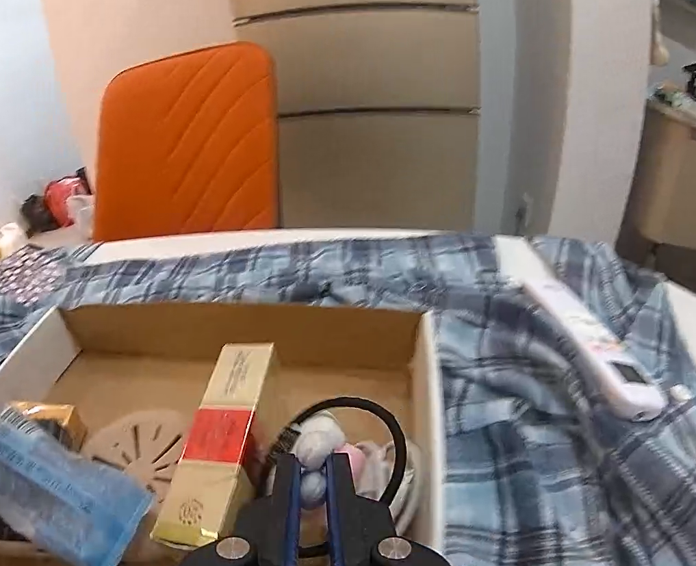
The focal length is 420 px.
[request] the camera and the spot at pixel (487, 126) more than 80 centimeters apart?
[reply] yes
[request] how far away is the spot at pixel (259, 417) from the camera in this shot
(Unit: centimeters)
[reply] 14.0 centimeters
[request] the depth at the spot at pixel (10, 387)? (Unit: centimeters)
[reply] 18.6 centimeters
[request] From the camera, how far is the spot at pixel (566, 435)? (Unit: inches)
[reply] 7.1 inches
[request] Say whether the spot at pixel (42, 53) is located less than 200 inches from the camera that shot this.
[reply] yes
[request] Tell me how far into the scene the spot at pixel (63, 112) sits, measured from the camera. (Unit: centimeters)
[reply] 252.8 centimeters
